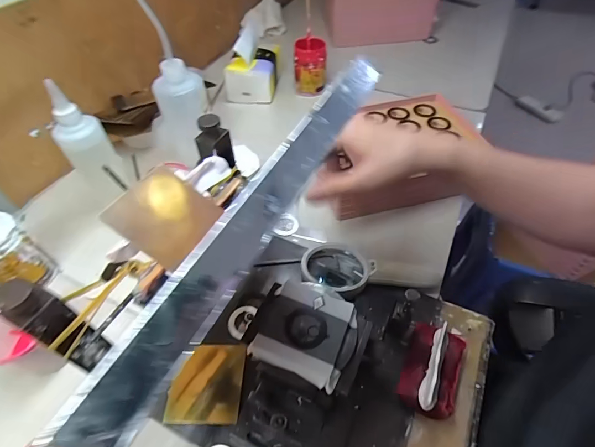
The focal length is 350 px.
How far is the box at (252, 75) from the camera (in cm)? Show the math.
Endpoints: (259, 47), (259, 104)
Real span ≈ 11.2 cm
Span in pixels = 104 - 47 = 57 px
Distance = focal length × real span / span in pixels = 350 × 11.2 / 57 = 68.8 cm
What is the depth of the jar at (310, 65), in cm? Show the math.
Endpoints: (310, 35), (310, 95)
Real span ≈ 12.0 cm
Span in pixels = 95 - 35 = 60 px
Distance = focal length × real span / span in pixels = 350 × 12.0 / 60 = 70.0 cm
